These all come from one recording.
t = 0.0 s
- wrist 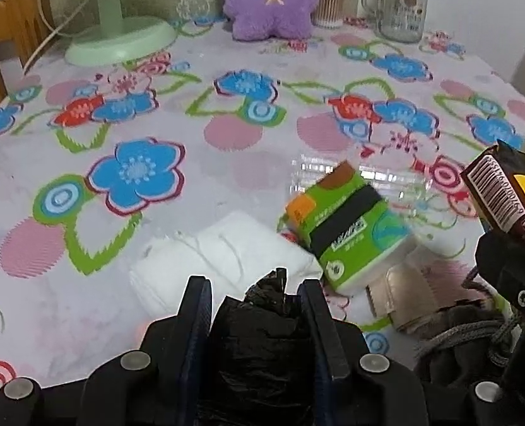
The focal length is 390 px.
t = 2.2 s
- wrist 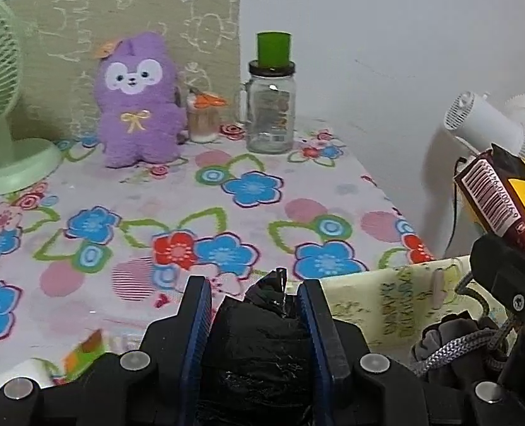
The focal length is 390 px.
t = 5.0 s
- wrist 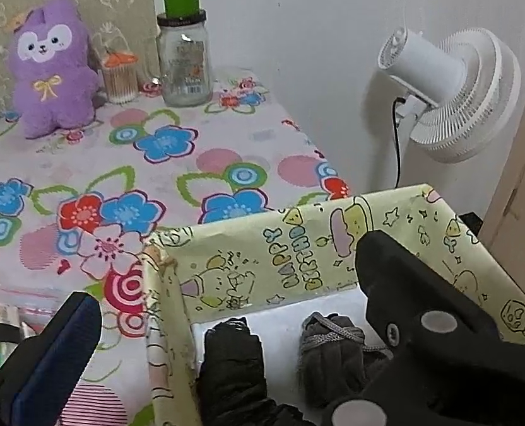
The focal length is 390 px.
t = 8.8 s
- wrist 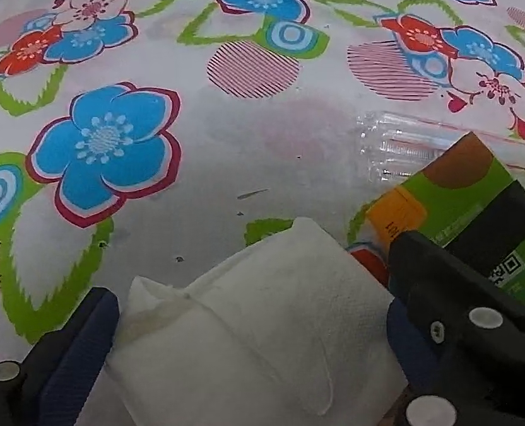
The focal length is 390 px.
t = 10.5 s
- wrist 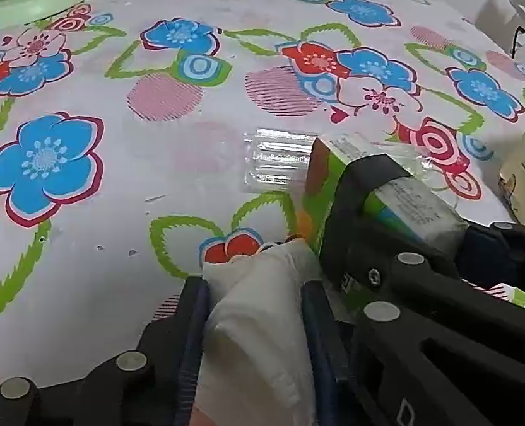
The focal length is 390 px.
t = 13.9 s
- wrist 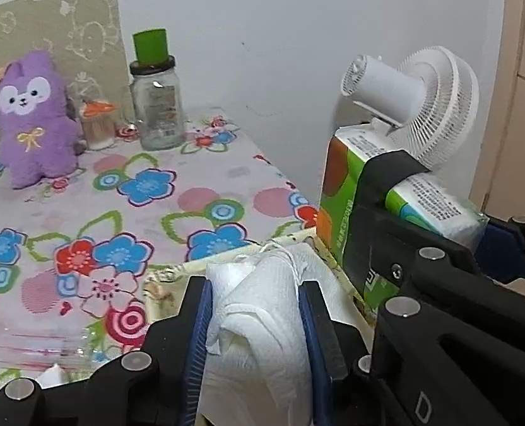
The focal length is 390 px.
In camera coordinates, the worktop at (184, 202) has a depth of 0.483 m.
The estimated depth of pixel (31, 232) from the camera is 0.438 m.
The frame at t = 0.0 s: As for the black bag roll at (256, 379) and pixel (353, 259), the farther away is pixel (353, 259).
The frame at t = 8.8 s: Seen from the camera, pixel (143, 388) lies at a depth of 0.093 m.
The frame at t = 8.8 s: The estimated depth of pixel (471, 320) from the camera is 0.065 m.
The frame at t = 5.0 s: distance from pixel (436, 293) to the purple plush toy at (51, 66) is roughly 0.571 m
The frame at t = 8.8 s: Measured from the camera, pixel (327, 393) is 0.096 m away.
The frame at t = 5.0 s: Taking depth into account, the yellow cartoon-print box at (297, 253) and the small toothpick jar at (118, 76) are 0.460 m apart.
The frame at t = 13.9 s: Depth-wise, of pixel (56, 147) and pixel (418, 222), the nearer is pixel (418, 222).
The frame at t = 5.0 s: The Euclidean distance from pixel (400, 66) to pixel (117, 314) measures 0.595 m.
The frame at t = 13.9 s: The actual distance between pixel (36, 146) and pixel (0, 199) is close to 0.105 m.
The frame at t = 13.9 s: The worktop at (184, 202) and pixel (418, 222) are 0.399 m apart.
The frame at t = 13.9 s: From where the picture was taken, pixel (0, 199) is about 0.505 m away.
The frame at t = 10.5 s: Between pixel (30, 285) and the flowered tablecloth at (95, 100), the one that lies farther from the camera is the flowered tablecloth at (95, 100).
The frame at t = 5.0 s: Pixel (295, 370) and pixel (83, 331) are 0.181 m apart.
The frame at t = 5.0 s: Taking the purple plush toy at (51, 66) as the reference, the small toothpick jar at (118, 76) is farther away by 0.081 m.
